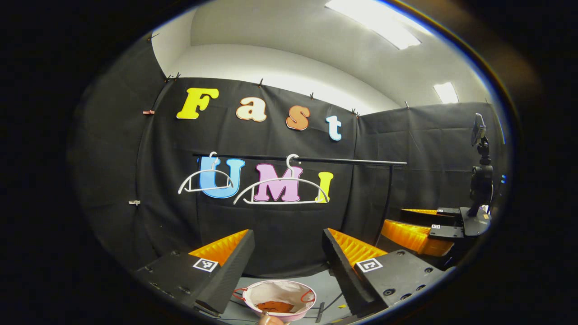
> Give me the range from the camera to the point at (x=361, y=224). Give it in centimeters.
I'd estimate 81.4 centimeters.
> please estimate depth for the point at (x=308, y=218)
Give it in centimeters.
Around 98.7 centimeters.
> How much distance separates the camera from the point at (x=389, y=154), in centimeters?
The depth is 88.8 centimeters.
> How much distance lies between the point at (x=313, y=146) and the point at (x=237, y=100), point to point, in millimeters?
I'd say 730 millimeters.
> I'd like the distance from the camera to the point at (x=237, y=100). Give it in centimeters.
Close to 96.6 centimeters.
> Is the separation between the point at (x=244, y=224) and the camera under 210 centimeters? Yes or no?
Yes
